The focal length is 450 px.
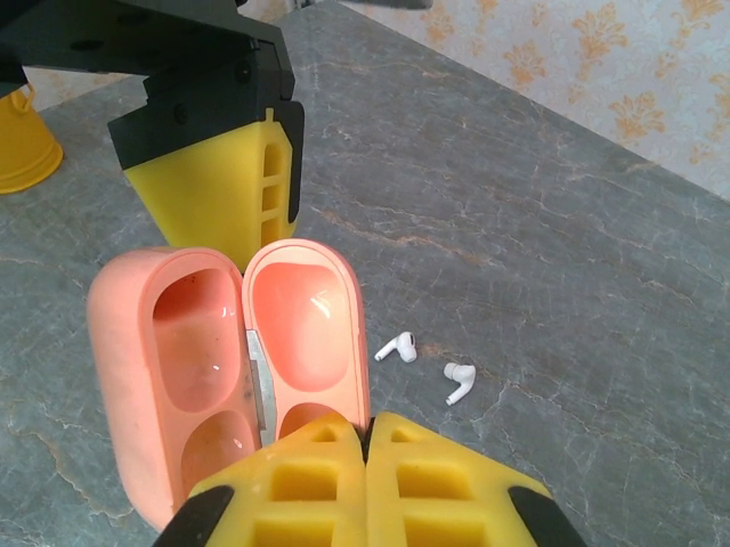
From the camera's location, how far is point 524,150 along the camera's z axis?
491 millimetres

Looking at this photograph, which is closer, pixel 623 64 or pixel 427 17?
pixel 623 64

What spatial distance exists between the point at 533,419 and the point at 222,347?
286 mm

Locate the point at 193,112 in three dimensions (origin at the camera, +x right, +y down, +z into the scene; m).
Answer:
(-0.052, -0.047, 0.131)

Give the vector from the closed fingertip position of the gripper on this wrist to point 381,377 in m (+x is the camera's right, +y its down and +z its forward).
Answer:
(0.009, 0.046, 0.241)

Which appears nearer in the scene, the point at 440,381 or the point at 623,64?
the point at 440,381

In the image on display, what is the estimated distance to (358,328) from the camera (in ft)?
0.266

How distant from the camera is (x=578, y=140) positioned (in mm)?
502

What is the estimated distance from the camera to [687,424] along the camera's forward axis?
1.026ft

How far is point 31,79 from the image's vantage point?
0.576 meters

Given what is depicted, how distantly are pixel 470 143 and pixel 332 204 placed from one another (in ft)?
0.585

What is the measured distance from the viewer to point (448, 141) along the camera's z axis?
1.643 ft

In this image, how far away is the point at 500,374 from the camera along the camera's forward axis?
33.6cm

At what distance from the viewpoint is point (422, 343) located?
1.153 feet

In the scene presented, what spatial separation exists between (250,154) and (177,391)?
7.2cm

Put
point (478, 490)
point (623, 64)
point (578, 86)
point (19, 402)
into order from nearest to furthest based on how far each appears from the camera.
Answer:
point (478, 490), point (19, 402), point (623, 64), point (578, 86)

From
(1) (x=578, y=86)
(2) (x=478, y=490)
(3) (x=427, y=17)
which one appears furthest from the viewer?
(3) (x=427, y=17)

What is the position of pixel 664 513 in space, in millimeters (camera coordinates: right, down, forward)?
(187, 154, 280)

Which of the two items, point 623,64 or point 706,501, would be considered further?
point 623,64

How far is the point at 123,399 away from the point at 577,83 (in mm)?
553

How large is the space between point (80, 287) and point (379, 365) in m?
0.269

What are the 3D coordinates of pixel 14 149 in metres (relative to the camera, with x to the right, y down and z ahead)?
(-0.350, -0.118, 0.435)

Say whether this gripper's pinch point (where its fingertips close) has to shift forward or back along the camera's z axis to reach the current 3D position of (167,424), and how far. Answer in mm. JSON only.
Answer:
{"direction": "back", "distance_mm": 18}

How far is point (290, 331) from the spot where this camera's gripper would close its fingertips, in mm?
29

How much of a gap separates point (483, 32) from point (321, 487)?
60.3 centimetres

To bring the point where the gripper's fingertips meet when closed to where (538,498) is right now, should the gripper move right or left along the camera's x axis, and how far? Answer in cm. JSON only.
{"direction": "right", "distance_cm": 2.3}

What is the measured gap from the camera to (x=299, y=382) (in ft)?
0.284
